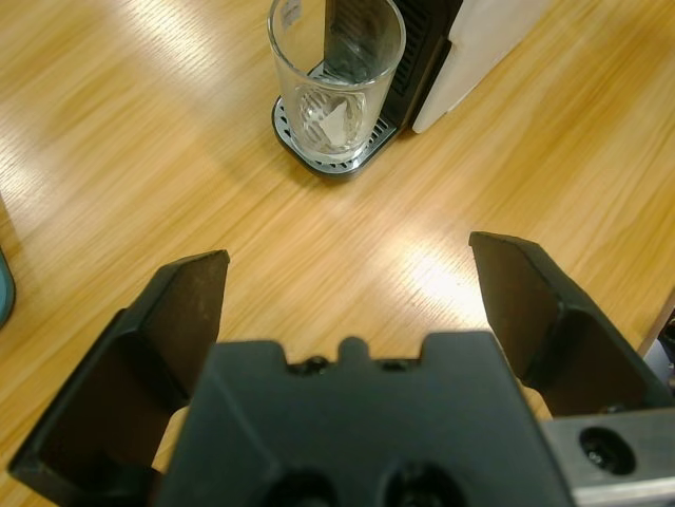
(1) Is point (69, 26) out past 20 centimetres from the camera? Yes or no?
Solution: yes
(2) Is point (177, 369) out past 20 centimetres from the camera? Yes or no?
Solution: no
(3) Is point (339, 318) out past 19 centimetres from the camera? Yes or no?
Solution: yes
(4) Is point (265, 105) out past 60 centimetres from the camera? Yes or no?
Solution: no
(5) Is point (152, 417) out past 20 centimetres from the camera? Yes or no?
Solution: no
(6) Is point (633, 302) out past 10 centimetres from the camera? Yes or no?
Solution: yes
